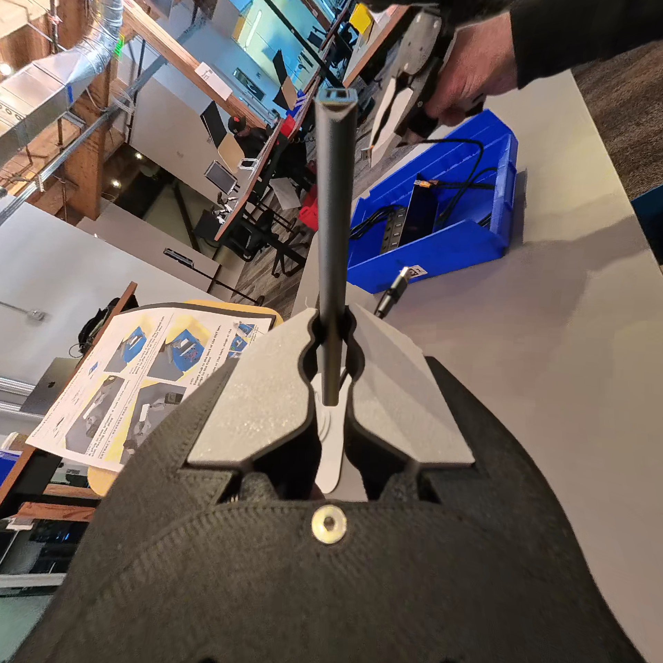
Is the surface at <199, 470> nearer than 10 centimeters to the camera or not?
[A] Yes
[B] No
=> [A]
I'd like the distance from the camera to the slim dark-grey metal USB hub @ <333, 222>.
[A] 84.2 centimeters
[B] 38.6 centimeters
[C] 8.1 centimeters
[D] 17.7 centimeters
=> [C]
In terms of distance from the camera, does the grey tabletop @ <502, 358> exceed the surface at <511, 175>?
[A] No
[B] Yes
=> [A]
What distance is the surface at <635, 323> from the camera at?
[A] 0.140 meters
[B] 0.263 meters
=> [B]
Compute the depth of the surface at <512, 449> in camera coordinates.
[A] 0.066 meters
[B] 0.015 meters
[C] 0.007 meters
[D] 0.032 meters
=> [A]
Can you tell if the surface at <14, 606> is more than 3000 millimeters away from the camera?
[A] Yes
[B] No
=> [A]
